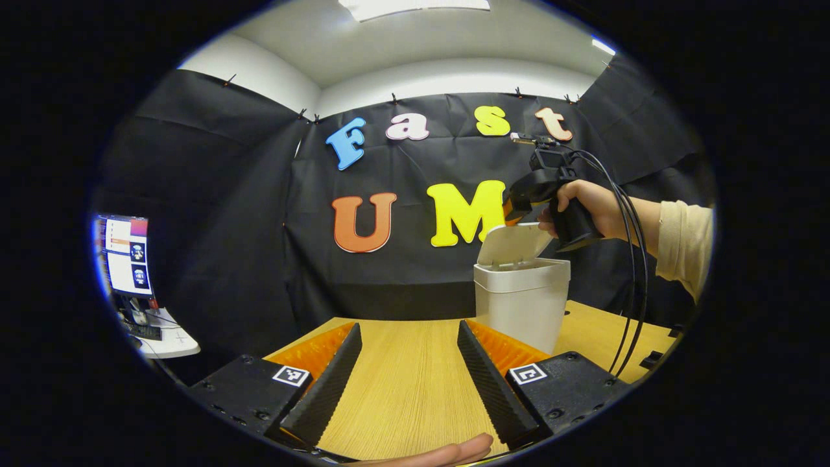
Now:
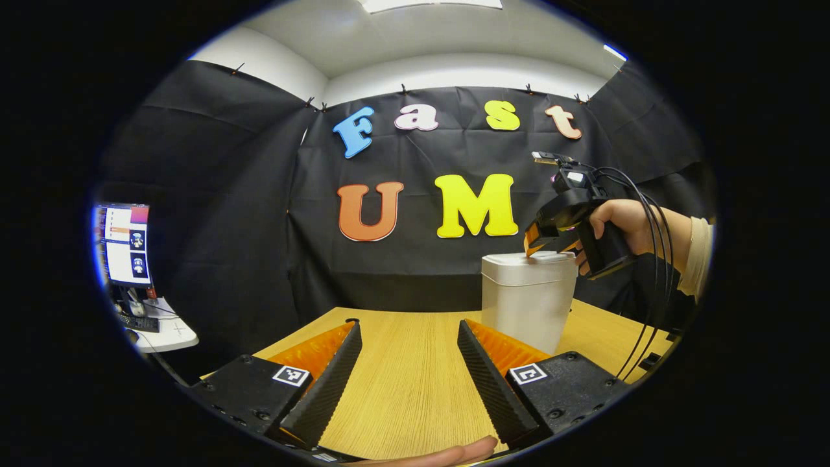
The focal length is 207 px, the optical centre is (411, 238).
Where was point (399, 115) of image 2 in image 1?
[390, 125]
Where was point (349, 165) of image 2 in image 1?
[342, 177]
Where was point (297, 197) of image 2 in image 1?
[293, 210]
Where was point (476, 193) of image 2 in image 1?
[468, 201]
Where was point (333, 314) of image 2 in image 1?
[332, 322]
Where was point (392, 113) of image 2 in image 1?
[383, 124]
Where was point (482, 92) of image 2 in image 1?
[472, 98]
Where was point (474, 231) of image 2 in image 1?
[468, 238]
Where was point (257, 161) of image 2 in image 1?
[252, 174]
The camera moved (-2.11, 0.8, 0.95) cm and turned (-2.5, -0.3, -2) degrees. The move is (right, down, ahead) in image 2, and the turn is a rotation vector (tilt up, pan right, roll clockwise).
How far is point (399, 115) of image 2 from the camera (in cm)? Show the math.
Match in image 1: (390, 125)
Lens distortion: too large to triangulate
Estimated depth ~ 95.0 cm
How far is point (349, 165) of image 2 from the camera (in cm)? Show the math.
Match in image 1: (342, 177)
Lens distortion: too large to triangulate
Estimated depth ~ 93.5 cm
